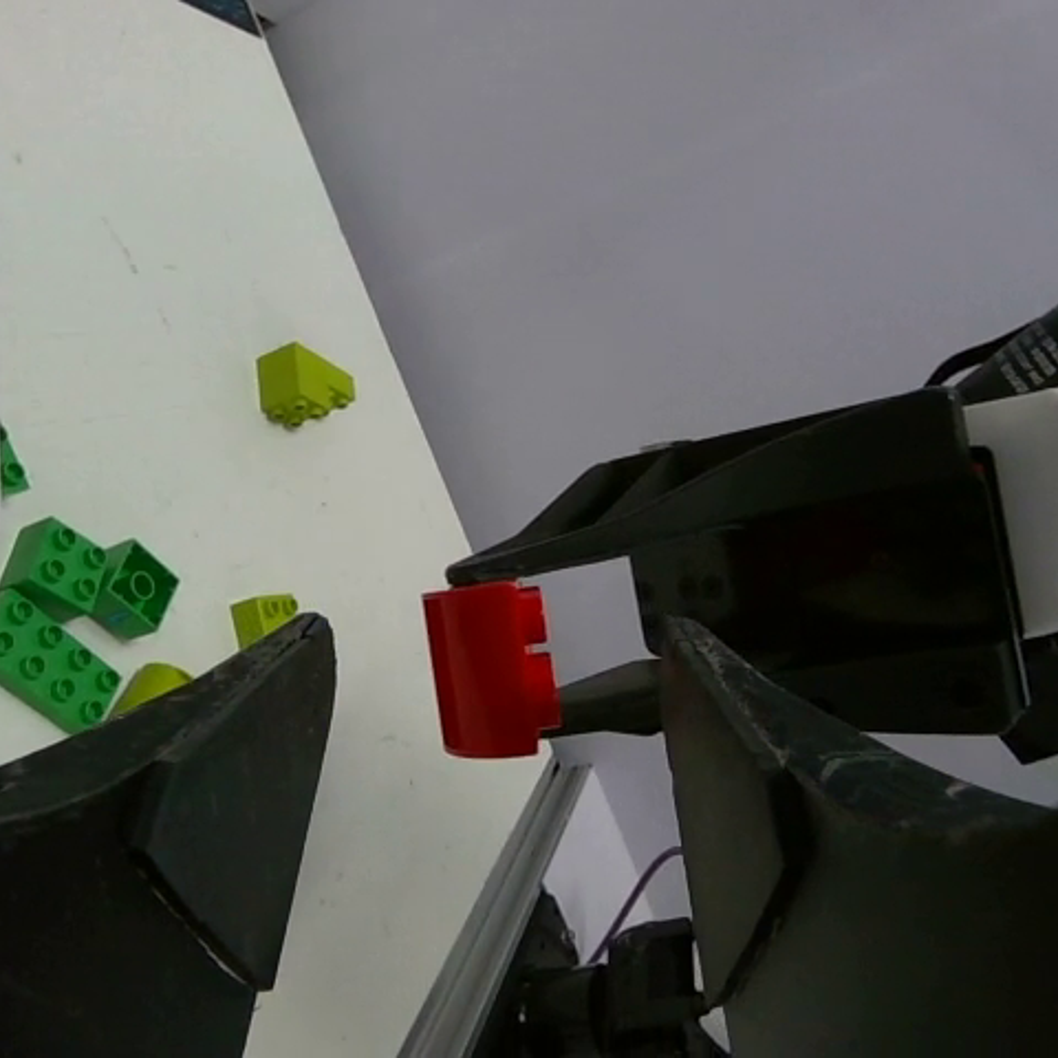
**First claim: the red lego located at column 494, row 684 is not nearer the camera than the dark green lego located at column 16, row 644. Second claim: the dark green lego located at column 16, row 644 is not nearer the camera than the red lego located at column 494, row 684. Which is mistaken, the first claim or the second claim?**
the first claim

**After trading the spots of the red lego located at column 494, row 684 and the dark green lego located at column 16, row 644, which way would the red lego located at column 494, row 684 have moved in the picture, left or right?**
left

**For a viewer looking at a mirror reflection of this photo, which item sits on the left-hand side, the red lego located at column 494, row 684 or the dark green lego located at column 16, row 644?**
the red lego

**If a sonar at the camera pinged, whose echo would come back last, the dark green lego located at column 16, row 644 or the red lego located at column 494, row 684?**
the dark green lego

